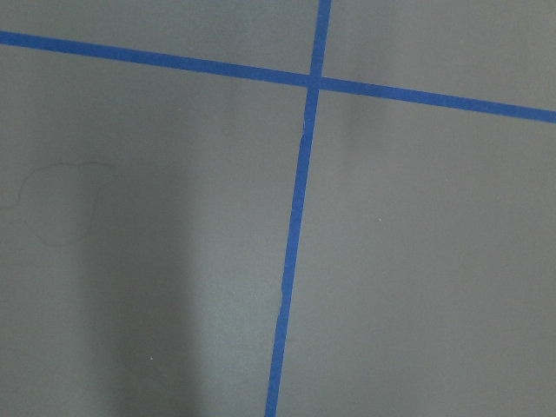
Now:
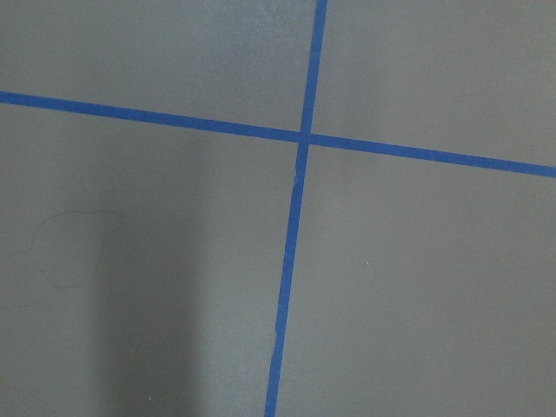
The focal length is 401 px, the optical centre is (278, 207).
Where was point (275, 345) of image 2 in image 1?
[281, 305]
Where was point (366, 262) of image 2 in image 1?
[378, 219]
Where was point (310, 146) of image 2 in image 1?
[321, 91]
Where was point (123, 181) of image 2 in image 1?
[114, 130]
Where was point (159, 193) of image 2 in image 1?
[154, 143]
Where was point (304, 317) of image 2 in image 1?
[312, 276]
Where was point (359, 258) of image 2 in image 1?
[371, 215]
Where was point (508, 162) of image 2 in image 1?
[537, 111]
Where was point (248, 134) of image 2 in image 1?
[251, 77]
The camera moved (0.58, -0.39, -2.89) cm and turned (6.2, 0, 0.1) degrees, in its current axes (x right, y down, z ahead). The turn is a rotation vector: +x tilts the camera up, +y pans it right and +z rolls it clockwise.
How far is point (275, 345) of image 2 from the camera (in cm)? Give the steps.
Match in image 1: (281, 305)
Lens distortion: small
Corrected for the turn = (281, 305) rotated by (-6.2, 0, -0.1) degrees = (281, 352)
Parallax in y = 352 - 345 = 7 px, too small to triangulate
Depth by eye ~ 37.5 cm
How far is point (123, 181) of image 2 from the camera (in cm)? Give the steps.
Match in image 1: (114, 130)
Lens distortion: small
Corrected for the turn = (114, 130) rotated by (-6.2, 0, -0.1) degrees = (116, 175)
Parallax in x = 116 - 123 = -7 px, too small to triangulate
Depth by eye ~ 36.3 cm
